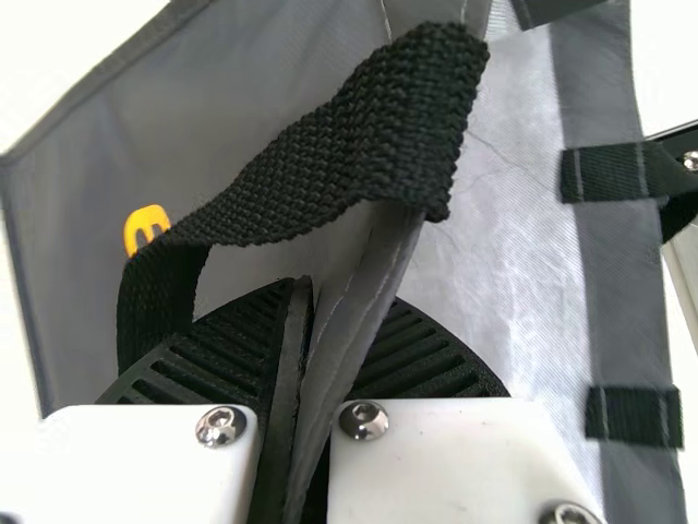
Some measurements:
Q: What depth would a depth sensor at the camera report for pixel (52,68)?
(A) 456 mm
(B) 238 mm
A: (A)
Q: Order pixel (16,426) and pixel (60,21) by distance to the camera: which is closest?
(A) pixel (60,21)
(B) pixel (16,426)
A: (B)
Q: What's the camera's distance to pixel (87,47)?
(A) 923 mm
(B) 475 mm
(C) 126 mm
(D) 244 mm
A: (B)
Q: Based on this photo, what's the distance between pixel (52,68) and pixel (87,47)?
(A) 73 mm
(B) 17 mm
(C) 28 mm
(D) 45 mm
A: (D)
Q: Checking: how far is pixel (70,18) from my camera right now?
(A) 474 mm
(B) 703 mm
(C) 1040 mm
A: (A)
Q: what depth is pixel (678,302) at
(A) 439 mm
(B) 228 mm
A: (A)
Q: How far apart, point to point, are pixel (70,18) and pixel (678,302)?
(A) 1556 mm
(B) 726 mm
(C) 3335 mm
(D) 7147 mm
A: (B)
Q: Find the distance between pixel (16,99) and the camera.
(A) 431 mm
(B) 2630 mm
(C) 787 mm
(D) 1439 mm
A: (A)
